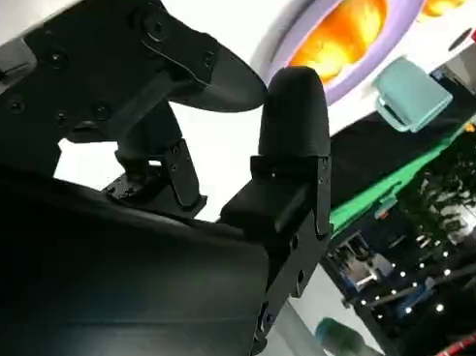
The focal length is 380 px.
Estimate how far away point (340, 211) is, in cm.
98.7
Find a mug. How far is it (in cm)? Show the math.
Pixel: (410, 98)
Edges: (384, 118), (427, 75)
Apparent span = sqrt((427 - 384)**2 + (118 - 75)**2) = 61 px
Physical span ~ 8.7 cm
Depth = focal length * physical span / apparent span = 380 * 8.7 / 61 = 54.2 cm
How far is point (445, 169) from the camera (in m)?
3.925
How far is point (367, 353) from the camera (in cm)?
149.4
